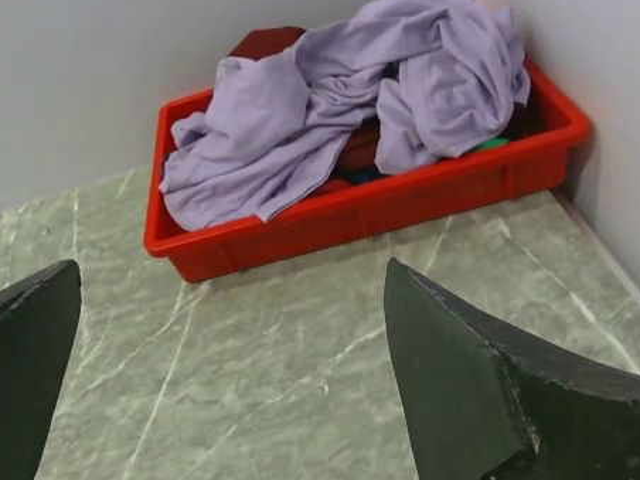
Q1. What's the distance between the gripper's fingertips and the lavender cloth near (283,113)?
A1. 41.0 cm in a straight line.

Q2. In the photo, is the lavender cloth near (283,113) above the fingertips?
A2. Yes.

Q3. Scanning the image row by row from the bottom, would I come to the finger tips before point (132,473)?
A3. No.

